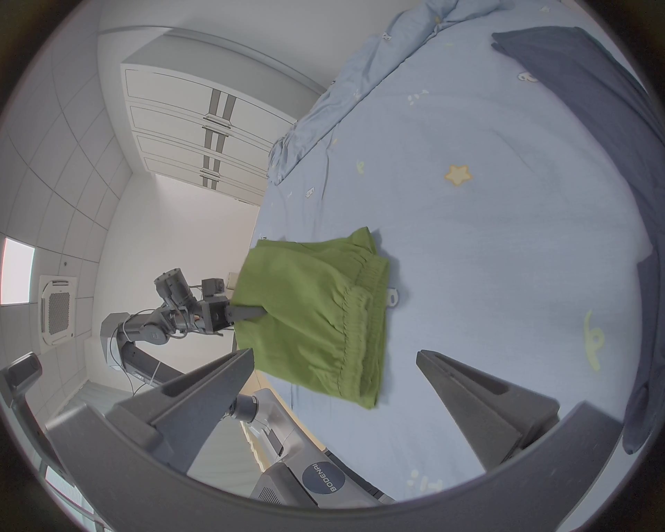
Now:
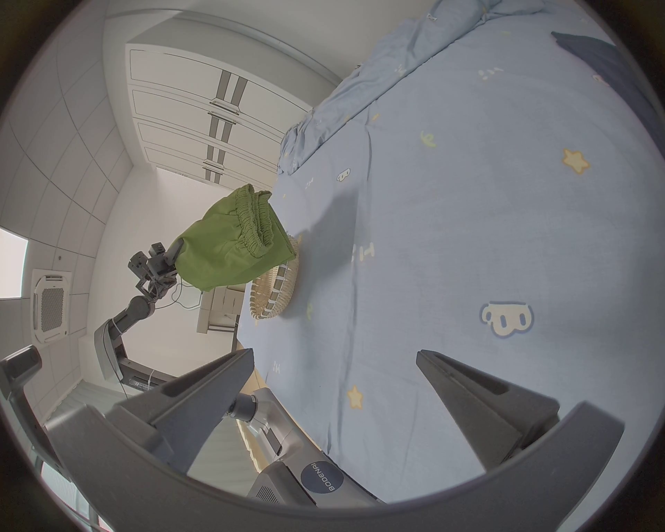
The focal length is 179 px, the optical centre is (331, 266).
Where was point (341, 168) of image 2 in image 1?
[309, 186]
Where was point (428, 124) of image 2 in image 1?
[363, 153]
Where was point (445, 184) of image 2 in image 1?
[362, 206]
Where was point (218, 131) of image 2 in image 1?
[212, 142]
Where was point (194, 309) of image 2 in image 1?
hidden
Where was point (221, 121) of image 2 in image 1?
[215, 134]
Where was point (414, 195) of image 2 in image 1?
[345, 214]
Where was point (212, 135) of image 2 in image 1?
[207, 146]
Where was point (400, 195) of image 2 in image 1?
[337, 213]
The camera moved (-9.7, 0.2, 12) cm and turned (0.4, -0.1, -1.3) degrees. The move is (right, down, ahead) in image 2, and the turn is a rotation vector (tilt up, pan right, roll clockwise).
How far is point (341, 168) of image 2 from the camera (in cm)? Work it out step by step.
Match in image 1: (309, 186)
Lens distortion: too large to triangulate
Estimated depth ≈ 46.1 cm
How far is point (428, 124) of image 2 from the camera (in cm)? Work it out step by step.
Match in image 1: (363, 153)
Lens distortion: too large to triangulate
Estimated depth ≈ 25.0 cm
